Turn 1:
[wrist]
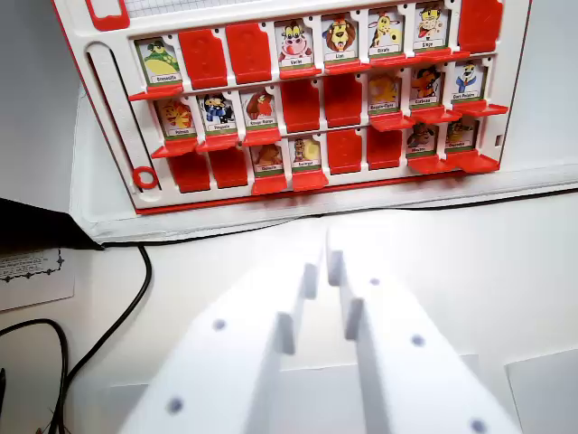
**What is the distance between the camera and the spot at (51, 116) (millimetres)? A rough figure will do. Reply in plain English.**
The camera is 261 millimetres from the spot at (51, 116).

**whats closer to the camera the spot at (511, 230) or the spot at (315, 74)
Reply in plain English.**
Closer: the spot at (315, 74)

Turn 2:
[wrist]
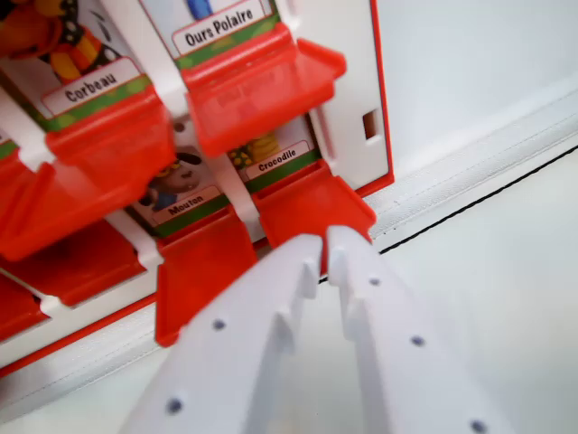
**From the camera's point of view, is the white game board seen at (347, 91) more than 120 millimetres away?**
no

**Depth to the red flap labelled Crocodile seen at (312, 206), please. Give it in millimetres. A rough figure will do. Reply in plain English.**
Close to 91 millimetres.

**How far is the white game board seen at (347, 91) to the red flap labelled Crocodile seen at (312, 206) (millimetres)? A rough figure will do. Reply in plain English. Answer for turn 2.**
About 33 millimetres, straight-line.

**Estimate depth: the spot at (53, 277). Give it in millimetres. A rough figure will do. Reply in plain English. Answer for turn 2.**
Somewhere near 87 millimetres.

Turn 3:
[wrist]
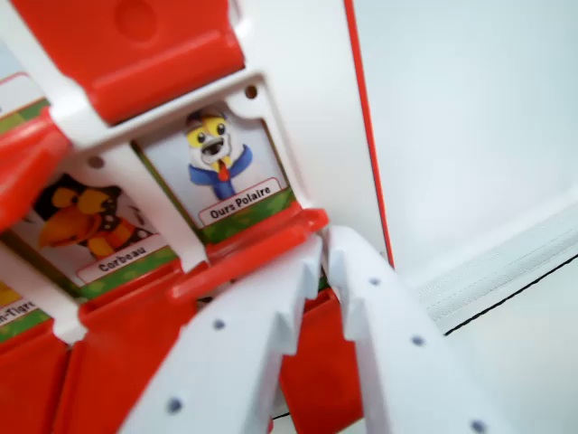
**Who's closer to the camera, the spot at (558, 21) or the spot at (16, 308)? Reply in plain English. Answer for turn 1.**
The spot at (558, 21) is nearer.

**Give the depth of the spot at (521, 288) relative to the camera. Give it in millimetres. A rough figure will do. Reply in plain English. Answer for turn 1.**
256 millimetres.

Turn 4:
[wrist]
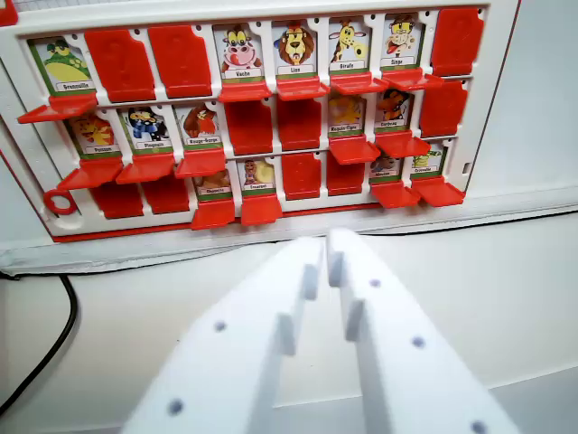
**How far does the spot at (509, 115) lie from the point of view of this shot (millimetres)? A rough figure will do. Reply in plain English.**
I'd say 234 millimetres.

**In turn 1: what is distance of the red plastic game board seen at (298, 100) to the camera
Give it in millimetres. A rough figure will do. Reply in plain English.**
Roughly 234 millimetres.

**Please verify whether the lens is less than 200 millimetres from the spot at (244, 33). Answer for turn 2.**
yes

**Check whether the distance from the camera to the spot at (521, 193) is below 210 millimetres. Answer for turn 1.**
no

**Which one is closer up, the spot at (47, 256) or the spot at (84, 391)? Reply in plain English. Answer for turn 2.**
The spot at (47, 256) is closer to the camera.

